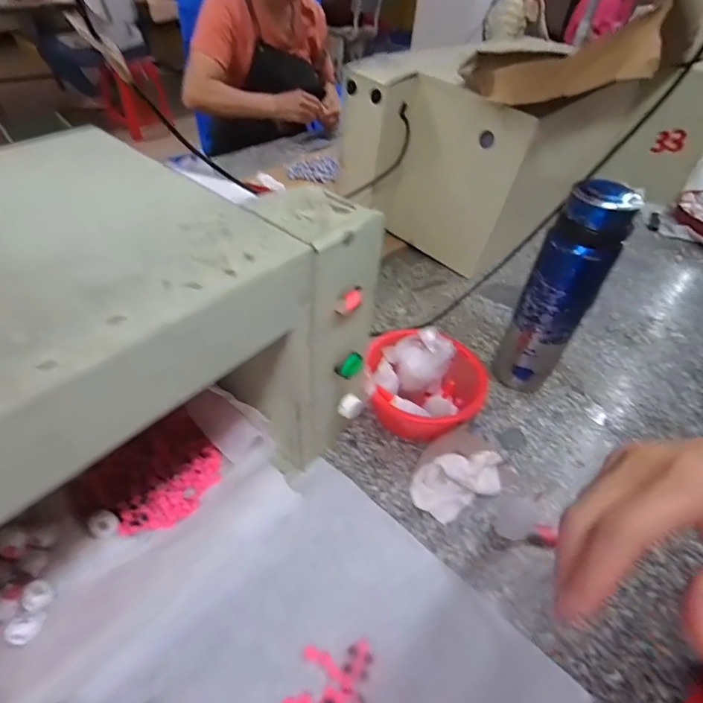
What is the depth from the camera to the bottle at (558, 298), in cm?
53.0
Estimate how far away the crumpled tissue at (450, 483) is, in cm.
47.7
